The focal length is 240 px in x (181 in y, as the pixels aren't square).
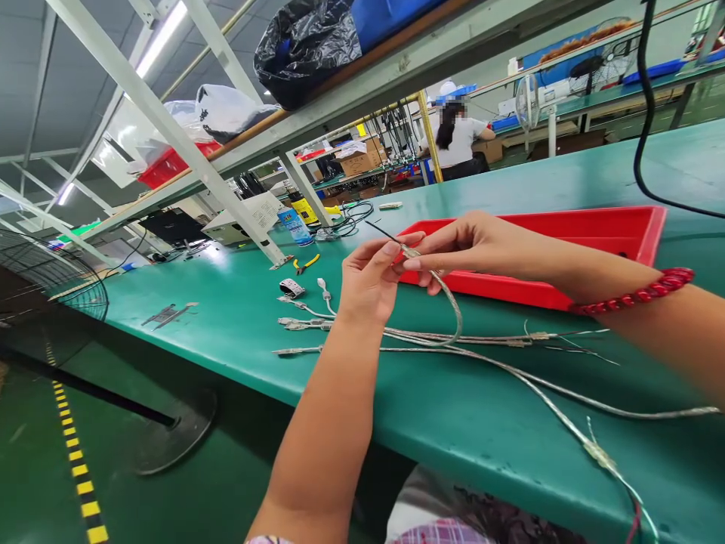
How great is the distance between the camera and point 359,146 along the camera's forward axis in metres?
2.860

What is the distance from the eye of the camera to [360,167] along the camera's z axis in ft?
9.920

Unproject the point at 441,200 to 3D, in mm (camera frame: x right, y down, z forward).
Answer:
(413, -506, 1308)

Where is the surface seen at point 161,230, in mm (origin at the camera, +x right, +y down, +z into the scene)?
(-1678, -459, 1796)

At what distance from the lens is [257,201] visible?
1.332 meters

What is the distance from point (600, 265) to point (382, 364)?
255mm

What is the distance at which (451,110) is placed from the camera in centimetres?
208.4

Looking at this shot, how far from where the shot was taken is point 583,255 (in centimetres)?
17.5

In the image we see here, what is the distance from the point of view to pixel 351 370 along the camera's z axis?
0.230m

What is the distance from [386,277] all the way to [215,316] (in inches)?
21.24

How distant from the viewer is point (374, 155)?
3.006 m

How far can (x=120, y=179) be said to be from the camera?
121.0cm

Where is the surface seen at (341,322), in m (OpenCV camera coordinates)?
(-0.022, 0.067, 0.238)

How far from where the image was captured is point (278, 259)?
77.4 centimetres

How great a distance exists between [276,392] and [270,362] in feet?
0.213
